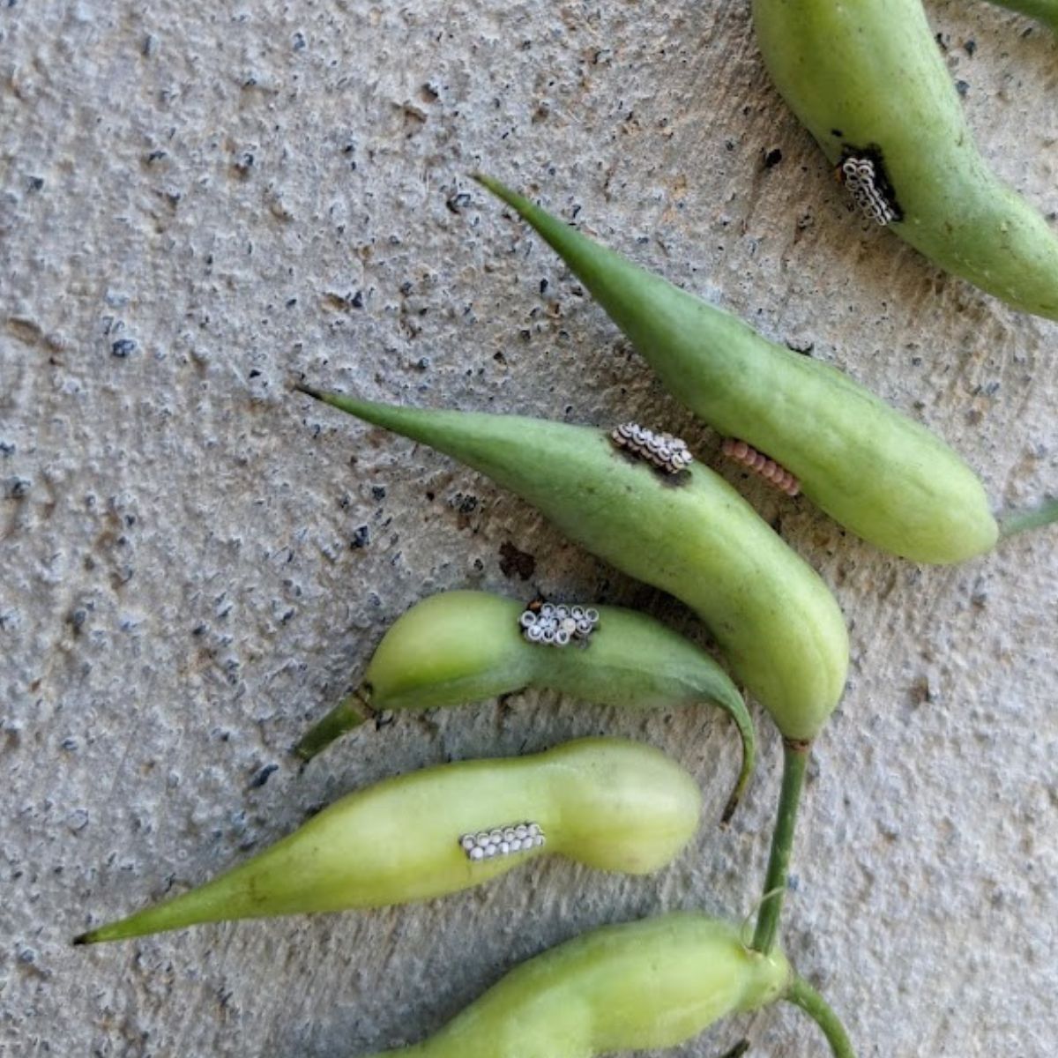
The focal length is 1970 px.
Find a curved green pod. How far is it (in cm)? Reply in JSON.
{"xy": [434, 823], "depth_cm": 12.8}
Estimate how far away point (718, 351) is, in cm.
13.1
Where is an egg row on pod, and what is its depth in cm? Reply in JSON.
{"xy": [502, 841], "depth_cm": 12.9}
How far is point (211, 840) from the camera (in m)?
0.13
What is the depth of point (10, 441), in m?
0.13
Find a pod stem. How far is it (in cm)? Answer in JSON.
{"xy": [782, 846], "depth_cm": 13.5}
